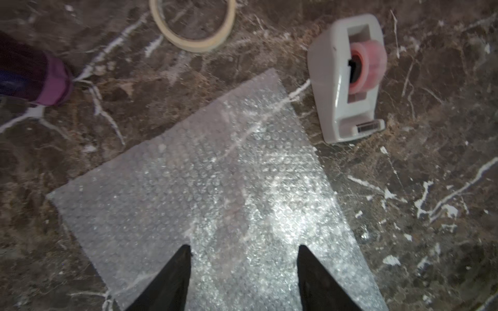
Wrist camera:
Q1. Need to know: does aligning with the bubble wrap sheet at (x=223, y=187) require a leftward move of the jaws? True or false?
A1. True.

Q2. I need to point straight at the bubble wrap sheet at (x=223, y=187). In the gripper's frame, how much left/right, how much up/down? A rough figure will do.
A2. Left 0.02 meters / down 0.04 meters.

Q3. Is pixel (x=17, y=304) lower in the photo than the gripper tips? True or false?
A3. True.

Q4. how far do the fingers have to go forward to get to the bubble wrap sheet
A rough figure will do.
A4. About 0.12 meters.

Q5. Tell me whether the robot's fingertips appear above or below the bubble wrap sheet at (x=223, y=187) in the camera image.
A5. Below.

